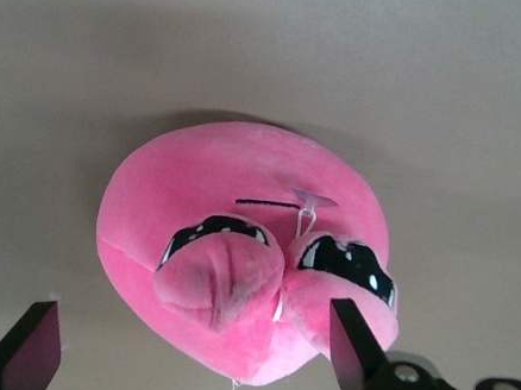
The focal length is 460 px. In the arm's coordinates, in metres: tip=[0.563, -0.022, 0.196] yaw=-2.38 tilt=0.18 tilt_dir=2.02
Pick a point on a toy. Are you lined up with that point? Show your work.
Toy: pixel (240, 224)
Where the gripper would land: (200, 273)
Offset right in the image ≈ 0.016 m
Offset up in the image ≈ 0.011 m
Image right, in the arm's axes = (cos(yaw), sin(yaw)) = (cos(-2.38), sin(-2.38)) = (-0.724, -0.690)
Image up, in the arm's axes = (-sin(yaw), cos(yaw)) = (0.690, -0.724)
Move = offset right * image right + offset up * image up = 0.016 * (-0.724, -0.690) + 0.011 * (0.690, -0.724) = (-0.004, -0.019) m
Target = tip + move = (0.563, -0.022) + (-0.004, -0.019) = (0.559, -0.041) m
Distance to move = sqrt((-0.004)^2 + (-0.019)^2) = 0.019 m
Lined up (within 0.02 m)? 0.019 < 0.02, so yes
